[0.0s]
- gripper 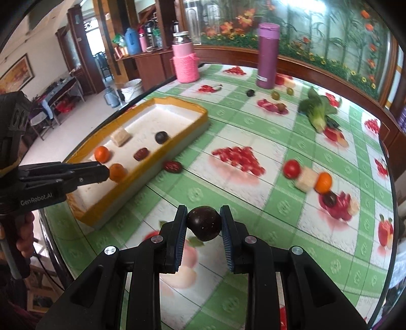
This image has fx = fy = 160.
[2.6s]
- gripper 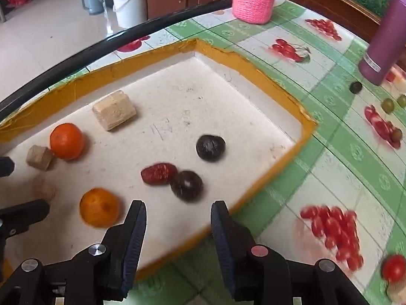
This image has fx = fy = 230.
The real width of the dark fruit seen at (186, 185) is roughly 3 cm.
